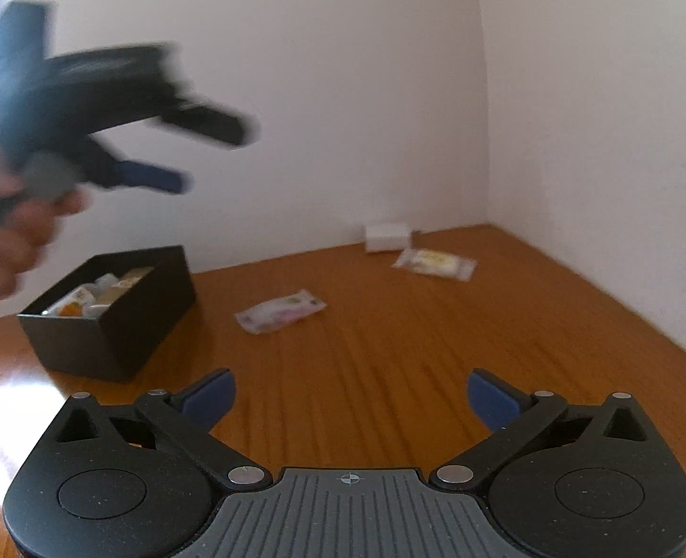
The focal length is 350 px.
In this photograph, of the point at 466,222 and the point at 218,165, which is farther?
the point at 466,222

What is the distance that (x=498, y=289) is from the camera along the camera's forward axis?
0.274m

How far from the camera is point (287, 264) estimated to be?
362mm

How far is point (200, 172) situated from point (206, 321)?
0.514 ft

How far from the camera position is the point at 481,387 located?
111 mm

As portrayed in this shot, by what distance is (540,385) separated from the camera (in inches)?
6.79

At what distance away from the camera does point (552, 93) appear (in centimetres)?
25.8

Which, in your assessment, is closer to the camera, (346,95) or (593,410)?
(593,410)

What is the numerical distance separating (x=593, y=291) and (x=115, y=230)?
0.477m

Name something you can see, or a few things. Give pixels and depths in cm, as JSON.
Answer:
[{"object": "black open-topped rectangular box", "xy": [107, 312], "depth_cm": 20.2}, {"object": "brown wooden bench", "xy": [392, 350], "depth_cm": 22.2}, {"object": "yellow label", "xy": [435, 263], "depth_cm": 30.9}, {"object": "small white rectangular block", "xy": [387, 238], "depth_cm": 35.6}]

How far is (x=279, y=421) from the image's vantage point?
0.176m

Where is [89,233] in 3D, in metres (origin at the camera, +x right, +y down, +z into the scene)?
(-0.288, -0.053, 0.326)

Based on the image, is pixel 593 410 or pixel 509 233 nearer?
pixel 593 410

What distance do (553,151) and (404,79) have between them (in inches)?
6.71

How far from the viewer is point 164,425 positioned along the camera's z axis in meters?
0.066

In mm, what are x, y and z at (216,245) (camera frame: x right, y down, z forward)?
(-137, -37, 366)

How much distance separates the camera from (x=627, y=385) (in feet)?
0.503

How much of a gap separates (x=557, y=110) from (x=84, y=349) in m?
0.437
